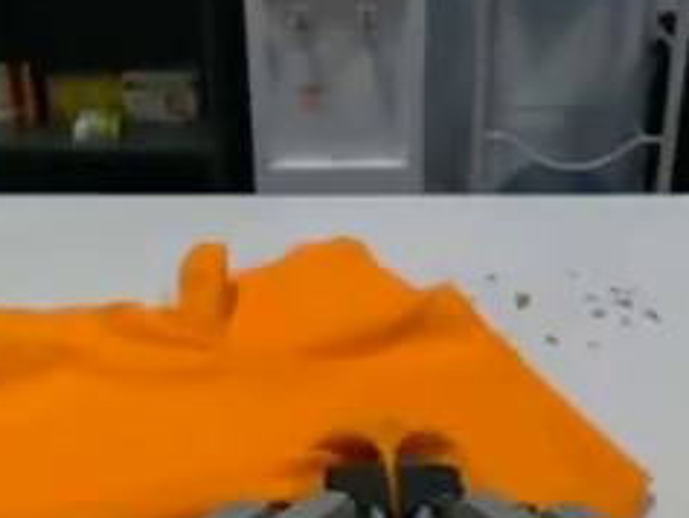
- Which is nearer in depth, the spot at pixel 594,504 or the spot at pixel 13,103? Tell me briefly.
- the spot at pixel 594,504
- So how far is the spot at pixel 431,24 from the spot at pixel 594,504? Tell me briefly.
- Around 162.8 centimetres, point to point.
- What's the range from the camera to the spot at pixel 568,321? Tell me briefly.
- Approximately 50.8 centimetres.
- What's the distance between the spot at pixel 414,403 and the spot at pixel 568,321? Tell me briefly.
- My estimate is 11.6 centimetres.
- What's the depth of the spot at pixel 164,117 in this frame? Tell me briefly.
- I'd say 187.5 centimetres.
